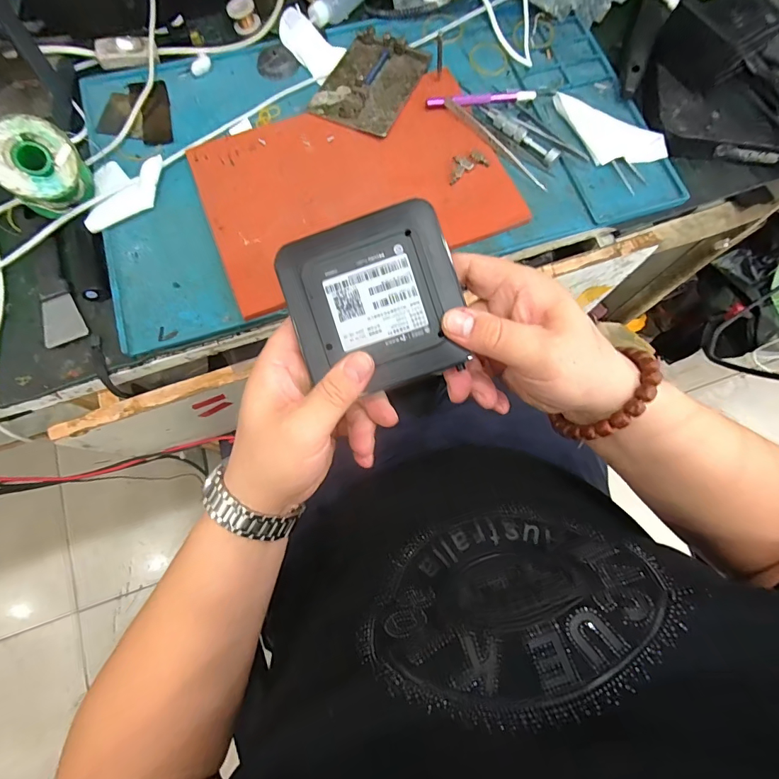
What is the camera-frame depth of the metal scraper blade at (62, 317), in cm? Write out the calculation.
Edges: (51, 297), (68, 343)
Actual size across the line of sight: about 4.3 cm
Size in the image = sqrt((68 - 51)^2 + (343 - 297)^2) = 49 px
Focal length: about 420 px
Depth = focal length * actual size / size in the image = 420 * 4.3 / 49 = 36.9 cm
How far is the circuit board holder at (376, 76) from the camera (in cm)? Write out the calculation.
Edges: (398, 39), (343, 126)
Actual size across the line of sight: about 10.6 cm
Size in the image = sqrt((398 - 343)^2 + (126 - 39)^2) = 103 px
Depth = focal length * actual size / size in the image = 420 * 10.6 / 103 = 43.2 cm
